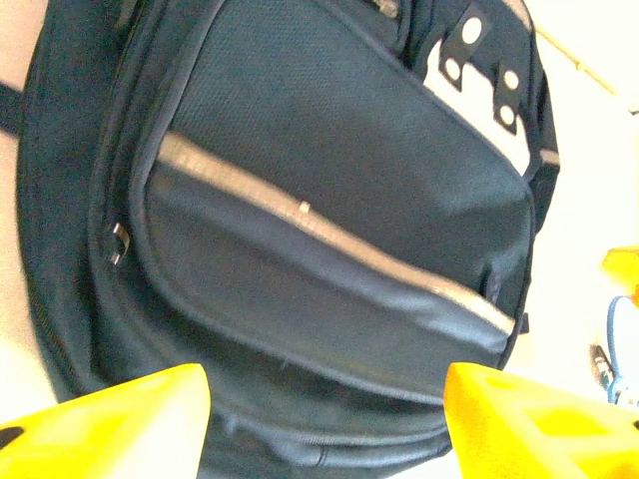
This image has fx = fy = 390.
Q: Should the end effector go left or right so it's aligned with the backpack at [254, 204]?
A: left
Q: For the TCP to reach the zipper teeth at [178, 154], what translation is needed in the TCP frame? Answer in cm. Leave out the unit. Use signs: + is right and down and forward.
A: (-5.1, -3.8, 6.5)
Q: How far does the hand need to go straight ahead to be even with the backpack? Answer in cm. Leave out the unit.
A: 7.0
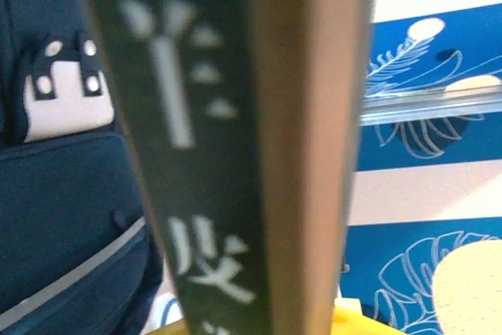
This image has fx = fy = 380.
Q: Should the end effector go left or right so it's aligned with the large navy-blue fabric backpack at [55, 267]?
A: left
Q: How far does the hand need to go straight ahead to be even with the large navy-blue fabric backpack? Answer in cm. Leave out the unit.
A: 16.0
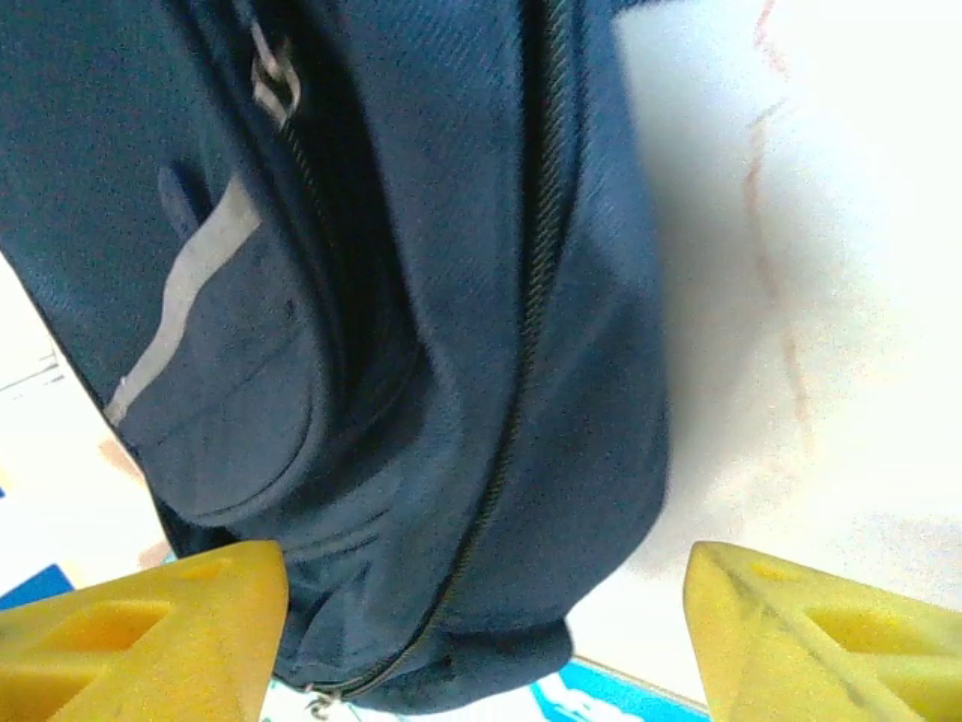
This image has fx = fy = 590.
Q: How far does the hand need to go straight ahead to be even with the zip at [546, 112]? Answer in cm. Leave out the unit.
A: 1.1
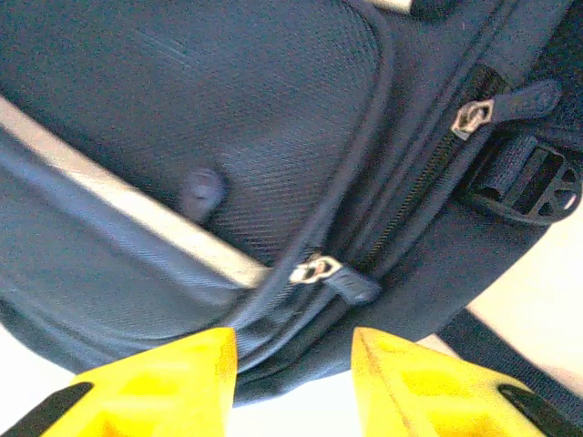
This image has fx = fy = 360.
Q: How far does the hand need to go straight ahead to be even with the long strap? Answer in cm. Leave out the unit.
A: 8.0
